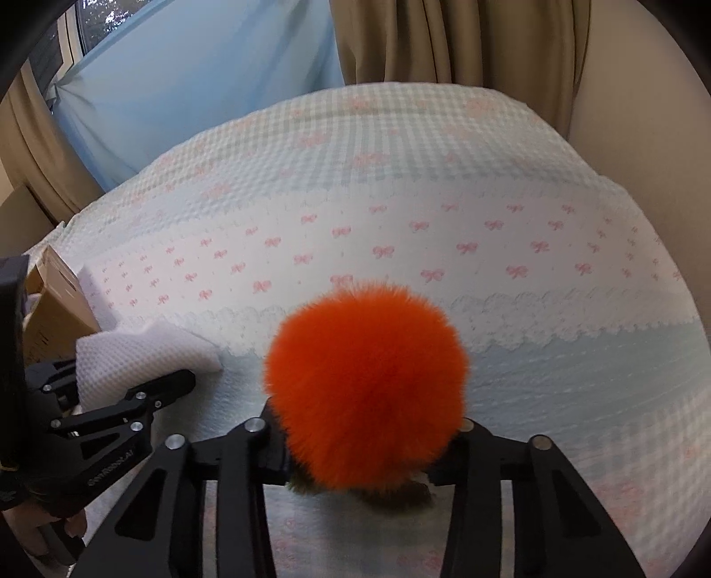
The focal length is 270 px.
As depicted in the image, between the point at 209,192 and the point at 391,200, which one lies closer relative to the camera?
the point at 391,200

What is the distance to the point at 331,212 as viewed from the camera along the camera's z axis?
23.2cm

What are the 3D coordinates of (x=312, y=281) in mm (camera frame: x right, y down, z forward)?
(-31, -13, 190)

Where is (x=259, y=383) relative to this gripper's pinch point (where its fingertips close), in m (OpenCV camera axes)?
(-0.059, 0.013, 0.020)

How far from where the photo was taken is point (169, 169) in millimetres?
441

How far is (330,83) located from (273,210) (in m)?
0.622

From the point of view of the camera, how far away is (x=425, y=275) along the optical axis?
0.569ft

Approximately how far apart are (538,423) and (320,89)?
858 mm

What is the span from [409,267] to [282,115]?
0.416 m

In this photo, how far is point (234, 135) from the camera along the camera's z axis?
1.362 ft

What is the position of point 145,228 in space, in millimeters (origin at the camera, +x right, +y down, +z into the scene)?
(-351, -118, 341)

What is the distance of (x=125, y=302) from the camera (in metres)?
0.243

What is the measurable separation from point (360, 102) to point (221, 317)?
0.405m

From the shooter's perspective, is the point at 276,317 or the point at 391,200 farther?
the point at 391,200

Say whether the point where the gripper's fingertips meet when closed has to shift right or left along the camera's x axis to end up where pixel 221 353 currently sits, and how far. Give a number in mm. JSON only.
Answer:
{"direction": "left", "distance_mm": 93}

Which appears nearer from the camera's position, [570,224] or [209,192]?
[570,224]

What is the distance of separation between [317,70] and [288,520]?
0.887 metres

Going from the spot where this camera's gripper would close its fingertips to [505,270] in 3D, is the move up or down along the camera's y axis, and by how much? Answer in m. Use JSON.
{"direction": "up", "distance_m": 0.056}

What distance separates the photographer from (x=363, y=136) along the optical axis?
1.048 ft

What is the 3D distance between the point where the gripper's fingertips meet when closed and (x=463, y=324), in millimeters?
66

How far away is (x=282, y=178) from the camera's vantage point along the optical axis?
29.2 centimetres

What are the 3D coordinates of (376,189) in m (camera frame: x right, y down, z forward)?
(0.018, -0.104, 0.242)

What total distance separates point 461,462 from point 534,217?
0.211 meters

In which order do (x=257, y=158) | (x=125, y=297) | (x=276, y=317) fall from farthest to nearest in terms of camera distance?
(x=257, y=158) > (x=125, y=297) > (x=276, y=317)

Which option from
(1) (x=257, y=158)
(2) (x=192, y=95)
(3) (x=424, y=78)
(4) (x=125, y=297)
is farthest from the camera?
(2) (x=192, y=95)

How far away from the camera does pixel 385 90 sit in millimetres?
369

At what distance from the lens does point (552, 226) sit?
18.3cm
